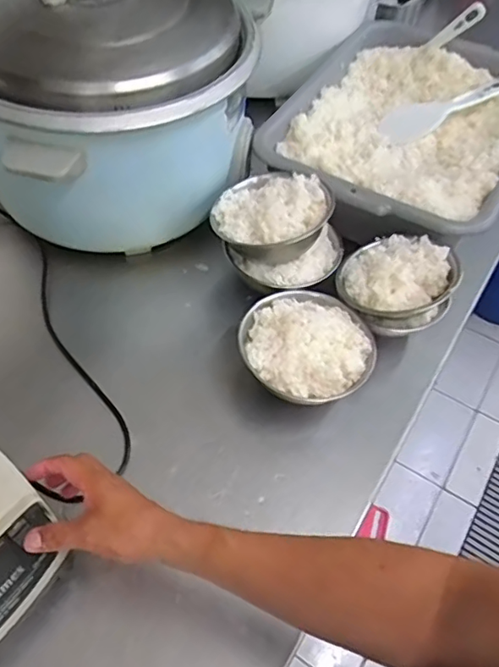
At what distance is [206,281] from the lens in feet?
2.820

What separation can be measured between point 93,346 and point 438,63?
848 millimetres

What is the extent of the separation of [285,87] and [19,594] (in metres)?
1.005

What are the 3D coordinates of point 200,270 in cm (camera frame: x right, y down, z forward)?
(-7.8, -10.0, 87.2)

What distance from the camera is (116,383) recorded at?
73.5 cm

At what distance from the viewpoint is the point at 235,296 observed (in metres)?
0.850

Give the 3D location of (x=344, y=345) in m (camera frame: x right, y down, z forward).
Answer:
(0.119, 0.016, 0.707)

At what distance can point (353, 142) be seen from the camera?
951 millimetres

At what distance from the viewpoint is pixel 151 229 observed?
34.21 inches

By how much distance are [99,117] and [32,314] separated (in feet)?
1.006

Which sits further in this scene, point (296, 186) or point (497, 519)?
point (497, 519)

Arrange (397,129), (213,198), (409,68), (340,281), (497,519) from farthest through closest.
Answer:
(497,519) > (409,68) > (397,129) > (213,198) > (340,281)

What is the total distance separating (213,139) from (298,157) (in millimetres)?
162

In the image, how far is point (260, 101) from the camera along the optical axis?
45.37 inches

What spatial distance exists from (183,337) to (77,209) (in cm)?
24.7

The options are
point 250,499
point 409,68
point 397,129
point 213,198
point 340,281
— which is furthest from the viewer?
point 409,68

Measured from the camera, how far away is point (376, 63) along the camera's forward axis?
1.106 meters

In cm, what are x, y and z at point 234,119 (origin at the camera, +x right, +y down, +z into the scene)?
(-2.3, -30.7, 80.2)

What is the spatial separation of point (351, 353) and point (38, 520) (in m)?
0.413

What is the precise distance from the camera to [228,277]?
0.861 m

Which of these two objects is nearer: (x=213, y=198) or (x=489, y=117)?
(x=213, y=198)

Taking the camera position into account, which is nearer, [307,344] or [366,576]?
[366,576]

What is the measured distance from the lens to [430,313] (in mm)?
756
